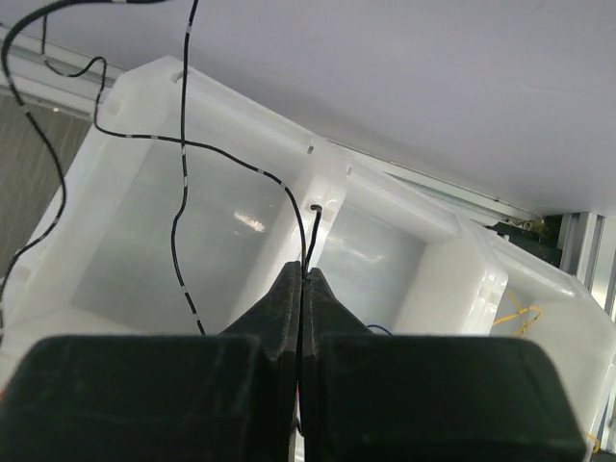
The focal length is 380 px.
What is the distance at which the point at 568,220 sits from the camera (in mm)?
374

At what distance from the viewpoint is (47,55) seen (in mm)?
264

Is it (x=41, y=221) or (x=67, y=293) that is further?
(x=67, y=293)

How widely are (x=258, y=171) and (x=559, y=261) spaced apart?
30.9 centimetres

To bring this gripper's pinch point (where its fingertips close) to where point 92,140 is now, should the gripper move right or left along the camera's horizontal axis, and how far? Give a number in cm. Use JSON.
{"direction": "left", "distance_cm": 10.2}

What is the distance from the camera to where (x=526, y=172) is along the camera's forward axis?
30.1 centimetres

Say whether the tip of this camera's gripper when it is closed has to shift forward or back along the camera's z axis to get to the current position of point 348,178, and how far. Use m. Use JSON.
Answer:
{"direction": "forward", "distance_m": 0.098}

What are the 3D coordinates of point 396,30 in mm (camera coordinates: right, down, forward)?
(40, -93, 173)

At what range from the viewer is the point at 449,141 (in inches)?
11.13

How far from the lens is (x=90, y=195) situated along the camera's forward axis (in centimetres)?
18.9

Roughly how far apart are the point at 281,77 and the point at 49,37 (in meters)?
0.166

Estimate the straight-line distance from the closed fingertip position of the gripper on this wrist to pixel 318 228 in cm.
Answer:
5.9

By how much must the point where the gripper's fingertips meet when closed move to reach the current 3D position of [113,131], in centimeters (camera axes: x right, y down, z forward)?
(-9.3, -6.6, 3.3)

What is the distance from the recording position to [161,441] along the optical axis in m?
0.031

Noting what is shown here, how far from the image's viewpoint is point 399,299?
0.984 feet

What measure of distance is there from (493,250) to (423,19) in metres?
0.159

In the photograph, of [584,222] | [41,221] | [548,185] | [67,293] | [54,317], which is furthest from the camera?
[584,222]

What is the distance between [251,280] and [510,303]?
228mm

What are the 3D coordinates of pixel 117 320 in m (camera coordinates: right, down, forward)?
(-0.127, 0.059, 0.249)

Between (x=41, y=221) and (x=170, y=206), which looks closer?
(x=41, y=221)

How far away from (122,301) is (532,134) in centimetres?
28.8

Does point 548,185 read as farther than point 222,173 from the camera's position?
Yes

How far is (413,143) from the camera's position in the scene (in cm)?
30.4

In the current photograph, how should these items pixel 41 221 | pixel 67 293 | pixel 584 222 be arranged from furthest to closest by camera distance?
1. pixel 584 222
2. pixel 67 293
3. pixel 41 221

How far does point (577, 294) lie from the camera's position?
29.5 centimetres

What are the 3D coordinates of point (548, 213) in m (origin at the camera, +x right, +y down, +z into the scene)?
(0.250, -0.018, 0.391)
